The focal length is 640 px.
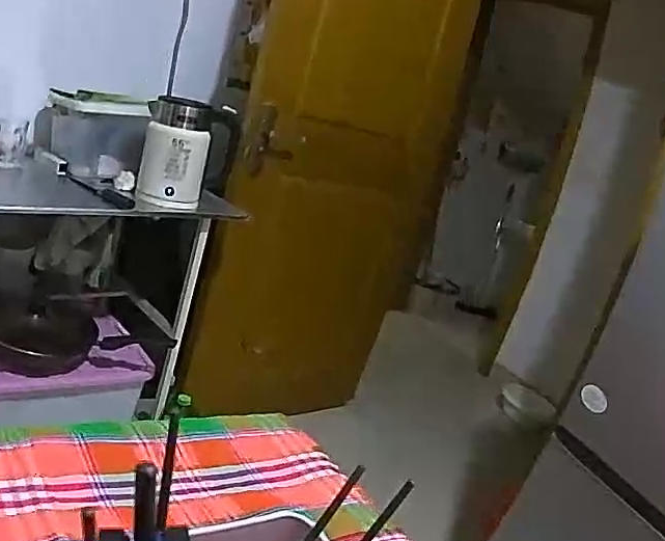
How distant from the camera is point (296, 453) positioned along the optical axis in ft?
2.170

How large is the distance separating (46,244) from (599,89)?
254.7cm

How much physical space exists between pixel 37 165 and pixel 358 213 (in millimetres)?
944

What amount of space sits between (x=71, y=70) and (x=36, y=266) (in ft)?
1.747

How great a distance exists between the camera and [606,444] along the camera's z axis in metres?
1.135

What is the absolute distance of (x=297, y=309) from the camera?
1.935 meters

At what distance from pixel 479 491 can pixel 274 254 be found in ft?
3.653

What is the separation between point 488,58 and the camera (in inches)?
142.51

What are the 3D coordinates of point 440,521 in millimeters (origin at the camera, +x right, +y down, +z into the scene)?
(367, 746, 1861)

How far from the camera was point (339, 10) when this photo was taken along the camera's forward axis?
160.8 cm

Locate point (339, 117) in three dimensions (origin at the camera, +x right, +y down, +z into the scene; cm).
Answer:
(3.6, -42.2, 175.4)

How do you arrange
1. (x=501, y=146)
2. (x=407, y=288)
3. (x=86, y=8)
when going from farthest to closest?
(x=501, y=146)
(x=407, y=288)
(x=86, y=8)

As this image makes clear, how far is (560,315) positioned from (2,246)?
8.270 ft

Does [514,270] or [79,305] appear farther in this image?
[514,270]

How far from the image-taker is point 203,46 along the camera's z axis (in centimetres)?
178.1

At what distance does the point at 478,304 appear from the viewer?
4236 millimetres

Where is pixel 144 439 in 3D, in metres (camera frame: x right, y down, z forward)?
(-0.182, 0.166, 0.590)

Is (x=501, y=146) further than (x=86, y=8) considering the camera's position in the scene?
Yes

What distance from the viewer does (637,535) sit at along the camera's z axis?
3.423ft

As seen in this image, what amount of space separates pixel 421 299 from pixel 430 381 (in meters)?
1.016

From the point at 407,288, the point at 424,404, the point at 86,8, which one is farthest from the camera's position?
the point at 407,288

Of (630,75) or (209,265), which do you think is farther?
(630,75)

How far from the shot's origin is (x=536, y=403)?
2.909m
